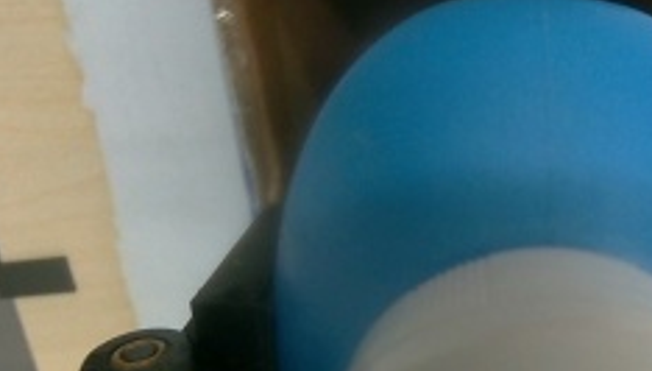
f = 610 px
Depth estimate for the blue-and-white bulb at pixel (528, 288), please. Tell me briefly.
Somewhere near 2.4 inches.
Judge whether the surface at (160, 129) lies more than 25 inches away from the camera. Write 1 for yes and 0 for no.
0
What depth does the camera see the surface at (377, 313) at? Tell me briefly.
I'd say 3.1 inches.
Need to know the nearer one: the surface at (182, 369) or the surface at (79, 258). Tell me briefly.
The surface at (182, 369) is the nearer one.
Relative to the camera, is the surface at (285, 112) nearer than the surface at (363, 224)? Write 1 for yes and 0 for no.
0
